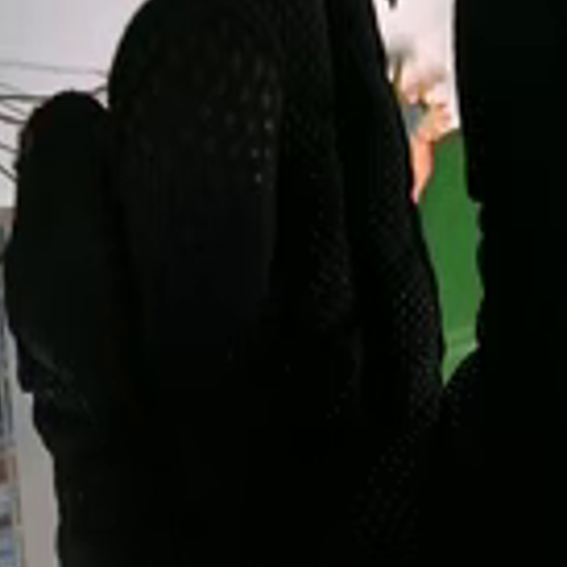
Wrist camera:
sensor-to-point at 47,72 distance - 16.5 cm.
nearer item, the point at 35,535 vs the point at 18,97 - The point at 18,97.
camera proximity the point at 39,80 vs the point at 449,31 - The point at 39,80.
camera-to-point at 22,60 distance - 15.5 cm.
